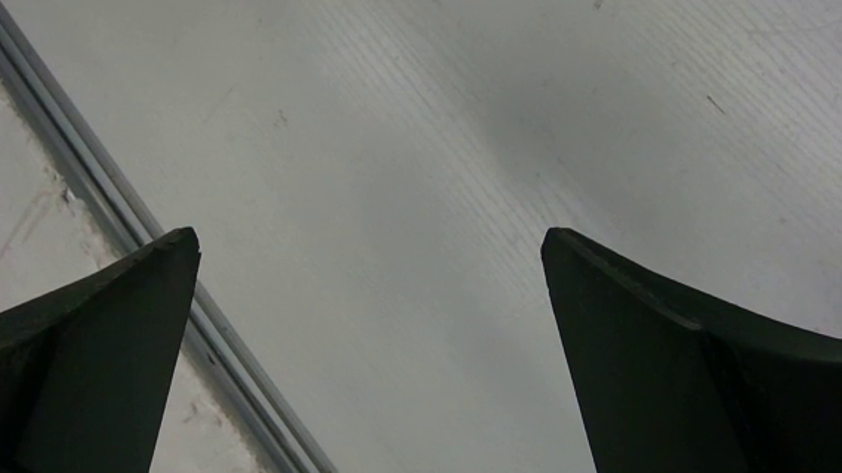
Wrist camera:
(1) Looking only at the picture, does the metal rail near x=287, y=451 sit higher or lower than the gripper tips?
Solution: lower
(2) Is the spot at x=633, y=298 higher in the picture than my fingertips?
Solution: nope
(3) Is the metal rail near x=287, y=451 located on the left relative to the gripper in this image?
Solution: yep
